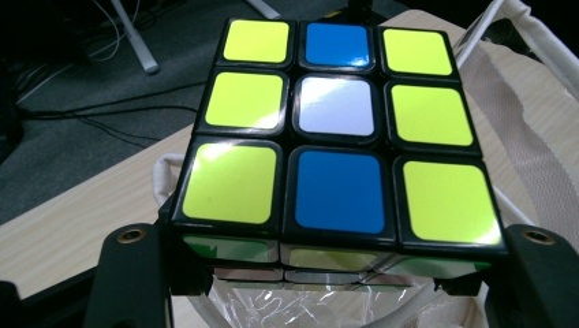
Q: Which is at less depth: pixel (51, 175) or pixel (414, 187)?
A: Pixel (414, 187).
Q: Please compare pixel (74, 122) and pixel (167, 152) and say which is nearer to the camera.
A: Pixel (167, 152).
Q: What depth would a depth sensor at the camera report for pixel (351, 33)? Roughly is fine.
A: Around 9 cm.
